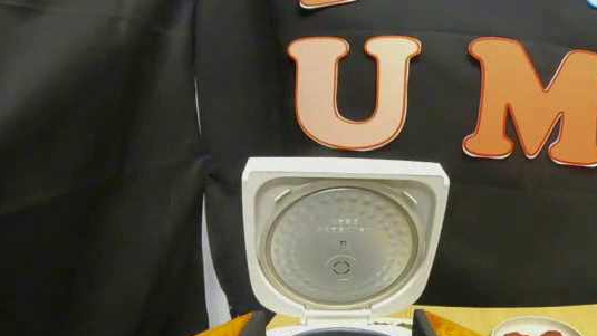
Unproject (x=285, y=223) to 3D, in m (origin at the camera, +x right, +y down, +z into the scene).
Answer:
(-0.017, 0.076, 0.423)

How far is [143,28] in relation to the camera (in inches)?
30.96

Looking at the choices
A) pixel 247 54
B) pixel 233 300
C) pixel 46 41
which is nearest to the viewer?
pixel 46 41

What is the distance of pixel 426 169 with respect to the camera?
376mm

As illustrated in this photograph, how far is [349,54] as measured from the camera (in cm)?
84.1

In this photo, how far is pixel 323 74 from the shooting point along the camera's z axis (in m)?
0.880

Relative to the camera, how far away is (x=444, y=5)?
72.6 centimetres

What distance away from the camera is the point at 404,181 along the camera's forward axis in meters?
0.380

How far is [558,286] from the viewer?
67.7cm

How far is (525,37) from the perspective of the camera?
657mm

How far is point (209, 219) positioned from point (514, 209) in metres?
0.865

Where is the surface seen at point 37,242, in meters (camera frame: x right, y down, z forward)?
(-0.480, 0.148, 0.511)

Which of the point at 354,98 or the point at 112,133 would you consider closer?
the point at 112,133

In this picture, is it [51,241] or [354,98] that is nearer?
[51,241]

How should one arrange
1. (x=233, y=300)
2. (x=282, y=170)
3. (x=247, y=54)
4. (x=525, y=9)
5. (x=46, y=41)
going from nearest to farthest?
(x=282, y=170) < (x=46, y=41) < (x=525, y=9) < (x=247, y=54) < (x=233, y=300)

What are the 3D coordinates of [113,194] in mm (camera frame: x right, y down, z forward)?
(-415, 65, 720)

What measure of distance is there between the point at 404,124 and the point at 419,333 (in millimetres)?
722

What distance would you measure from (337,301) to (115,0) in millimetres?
849

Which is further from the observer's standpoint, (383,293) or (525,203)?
(525,203)

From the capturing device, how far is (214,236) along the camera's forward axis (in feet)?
3.553

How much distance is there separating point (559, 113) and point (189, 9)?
1.064 metres

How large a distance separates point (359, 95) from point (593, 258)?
76.3 cm

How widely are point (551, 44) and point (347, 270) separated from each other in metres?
0.737
